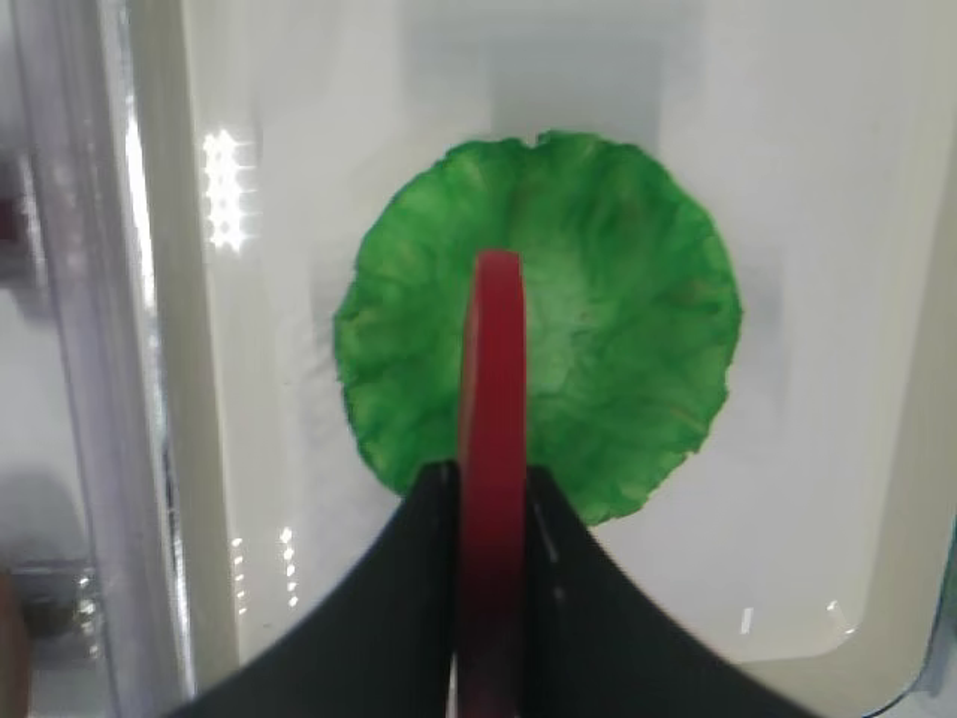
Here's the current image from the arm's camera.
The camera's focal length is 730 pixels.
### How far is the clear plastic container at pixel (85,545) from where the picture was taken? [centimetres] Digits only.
23.9

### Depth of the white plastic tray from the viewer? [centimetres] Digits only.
26.5

